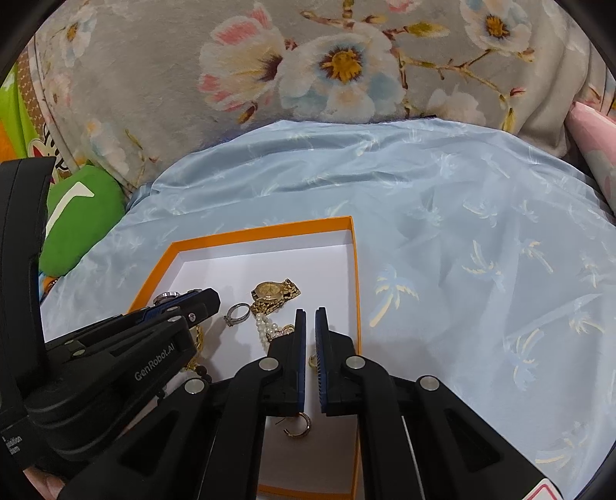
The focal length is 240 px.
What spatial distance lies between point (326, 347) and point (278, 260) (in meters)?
0.149

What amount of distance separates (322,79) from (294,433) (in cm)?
45.8

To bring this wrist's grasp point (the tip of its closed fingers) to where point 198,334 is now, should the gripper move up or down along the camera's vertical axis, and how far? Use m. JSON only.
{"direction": "down", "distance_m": 0.024}

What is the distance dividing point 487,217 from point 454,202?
0.045 m

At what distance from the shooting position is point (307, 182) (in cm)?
31.7

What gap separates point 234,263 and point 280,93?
0.319 m

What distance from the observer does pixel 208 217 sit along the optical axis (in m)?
0.338

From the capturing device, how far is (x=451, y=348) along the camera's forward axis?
0.126 meters

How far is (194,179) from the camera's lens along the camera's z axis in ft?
1.334

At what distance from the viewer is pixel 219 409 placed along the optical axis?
62 mm

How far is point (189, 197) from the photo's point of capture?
389 millimetres

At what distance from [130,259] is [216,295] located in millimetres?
277

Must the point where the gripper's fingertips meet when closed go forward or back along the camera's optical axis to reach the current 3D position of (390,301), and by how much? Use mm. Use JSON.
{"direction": "forward", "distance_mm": 41}

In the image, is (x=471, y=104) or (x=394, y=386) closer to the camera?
(x=394, y=386)

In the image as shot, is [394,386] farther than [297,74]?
No

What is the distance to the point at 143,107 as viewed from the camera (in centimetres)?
33.5

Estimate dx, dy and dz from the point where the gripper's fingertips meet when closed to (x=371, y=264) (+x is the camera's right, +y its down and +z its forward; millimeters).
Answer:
(52, -32, 73)

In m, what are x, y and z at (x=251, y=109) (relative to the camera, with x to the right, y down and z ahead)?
(-0.108, -0.279, 0.374)

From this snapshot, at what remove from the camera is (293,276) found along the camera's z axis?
8.31 inches

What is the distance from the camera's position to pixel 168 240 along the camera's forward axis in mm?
322

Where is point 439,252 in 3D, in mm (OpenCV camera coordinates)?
(112, -5, 185)

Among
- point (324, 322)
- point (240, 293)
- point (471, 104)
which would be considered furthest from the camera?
point (471, 104)

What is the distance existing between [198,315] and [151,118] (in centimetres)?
48.4

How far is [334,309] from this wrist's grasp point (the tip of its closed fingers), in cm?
5.1

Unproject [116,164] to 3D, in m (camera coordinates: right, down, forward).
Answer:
(-0.505, -0.246, 0.434)

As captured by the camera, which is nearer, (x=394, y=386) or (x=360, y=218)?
(x=394, y=386)

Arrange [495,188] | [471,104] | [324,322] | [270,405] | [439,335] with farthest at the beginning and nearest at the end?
[471,104], [495,188], [439,335], [324,322], [270,405]
